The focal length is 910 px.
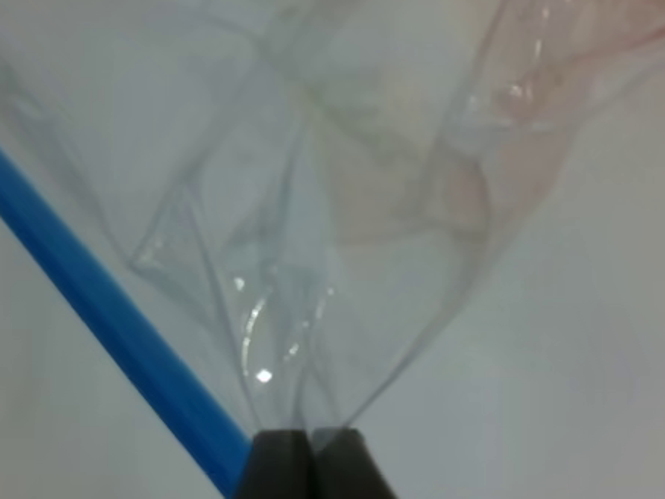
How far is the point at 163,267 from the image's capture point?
13.54 inches

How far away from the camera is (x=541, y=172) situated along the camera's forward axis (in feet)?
0.800

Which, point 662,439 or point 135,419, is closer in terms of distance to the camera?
point 662,439

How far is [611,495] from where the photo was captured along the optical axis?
0.759 ft

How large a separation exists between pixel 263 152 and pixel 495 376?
0.376 ft

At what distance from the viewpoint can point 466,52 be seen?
0.259 meters

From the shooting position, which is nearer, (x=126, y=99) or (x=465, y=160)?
(x=465, y=160)

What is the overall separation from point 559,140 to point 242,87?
12.4 cm

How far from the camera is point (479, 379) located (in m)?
0.256

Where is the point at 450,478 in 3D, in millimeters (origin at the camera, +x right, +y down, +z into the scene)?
(33, 65, 261)

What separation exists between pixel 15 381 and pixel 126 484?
0.084 m

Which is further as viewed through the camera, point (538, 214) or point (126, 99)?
point (126, 99)

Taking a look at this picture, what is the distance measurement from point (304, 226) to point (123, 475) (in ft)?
0.416

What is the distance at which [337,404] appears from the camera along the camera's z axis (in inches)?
11.56

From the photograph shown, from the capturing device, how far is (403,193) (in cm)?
27.6

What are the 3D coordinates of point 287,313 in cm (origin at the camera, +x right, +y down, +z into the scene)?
(-1.5, 2.2, 31.1)

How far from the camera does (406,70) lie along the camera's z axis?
0.901 feet

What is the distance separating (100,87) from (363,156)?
5.42 inches

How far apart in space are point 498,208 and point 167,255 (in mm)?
142

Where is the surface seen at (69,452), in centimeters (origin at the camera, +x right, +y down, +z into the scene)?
(-10.8, 8.4, 37.1)

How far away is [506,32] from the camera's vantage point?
250mm
